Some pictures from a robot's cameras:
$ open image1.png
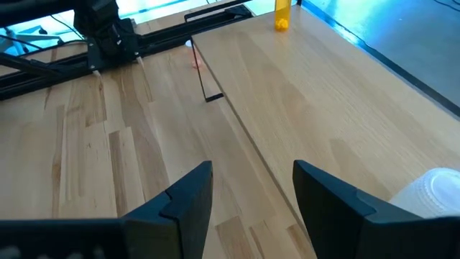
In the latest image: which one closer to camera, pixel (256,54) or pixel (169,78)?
Pixel (256,54)
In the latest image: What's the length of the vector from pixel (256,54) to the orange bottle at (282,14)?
~2.9 inches
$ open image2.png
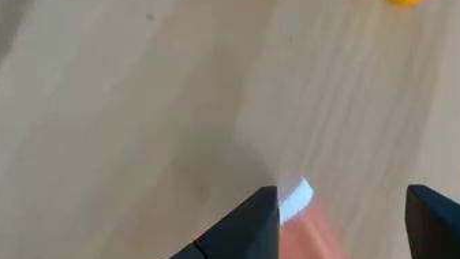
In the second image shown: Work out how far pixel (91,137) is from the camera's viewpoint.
~6.3 inches
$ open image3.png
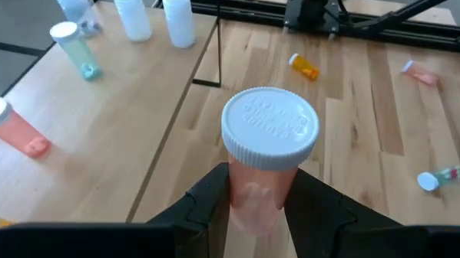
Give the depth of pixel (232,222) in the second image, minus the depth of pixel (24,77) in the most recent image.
-8.7 inches
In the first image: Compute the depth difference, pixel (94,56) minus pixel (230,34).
~8.0 inches
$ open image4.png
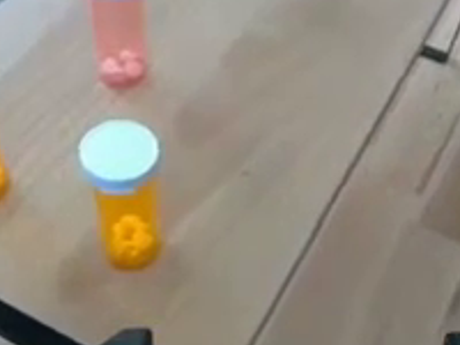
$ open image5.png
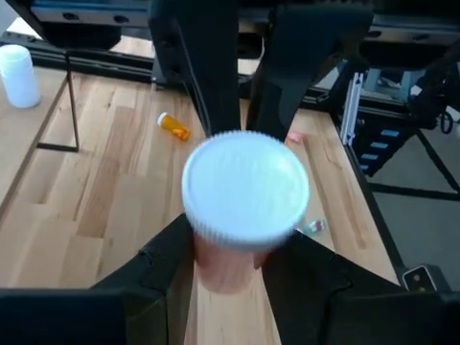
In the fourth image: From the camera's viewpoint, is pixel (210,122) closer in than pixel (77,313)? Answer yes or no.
No
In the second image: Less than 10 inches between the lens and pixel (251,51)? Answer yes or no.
Yes
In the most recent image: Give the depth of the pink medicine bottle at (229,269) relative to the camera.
~3.5 inches
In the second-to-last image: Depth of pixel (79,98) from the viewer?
~13.8 inches
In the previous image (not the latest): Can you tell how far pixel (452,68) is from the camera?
~22.8 inches
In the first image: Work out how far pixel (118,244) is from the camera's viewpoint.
~1.4 inches
